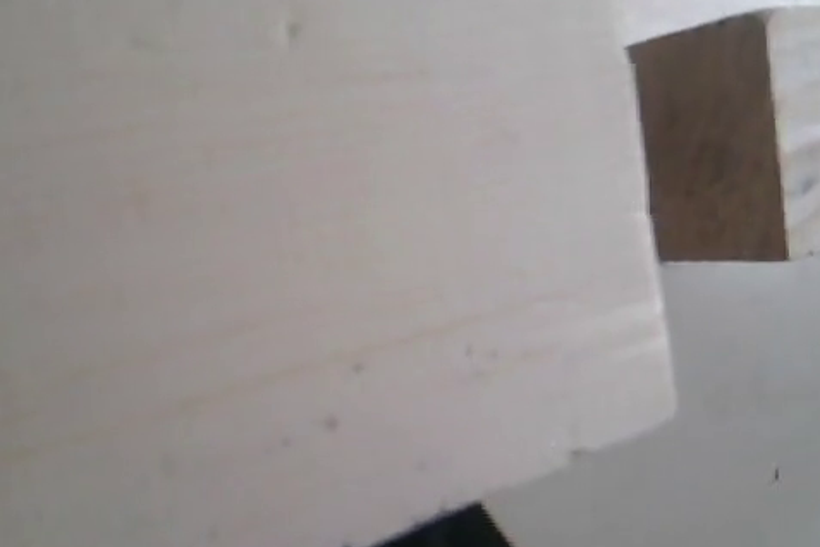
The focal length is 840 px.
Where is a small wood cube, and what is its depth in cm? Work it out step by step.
Pixel: (774, 114)
Opposite edges: (760, 12), (793, 257)
Size in pixels = √((793 − 760)² + (257 − 12)²) = 247 px
Physical size ≈ 5.0 cm
Distance from the camera = focal length × physical size / size in pixels = 840 × 5.0 / 247 = 17.0 cm
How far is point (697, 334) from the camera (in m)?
0.232
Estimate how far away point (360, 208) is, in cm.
7.5
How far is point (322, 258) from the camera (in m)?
0.073
